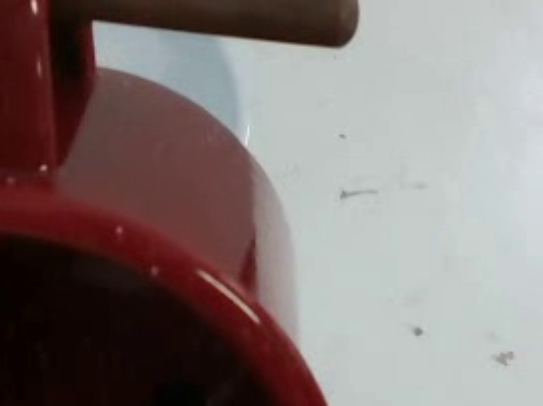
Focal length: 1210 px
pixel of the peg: x=210, y=1
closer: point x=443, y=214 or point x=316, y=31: point x=316, y=31
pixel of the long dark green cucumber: Can't see any long dark green cucumber
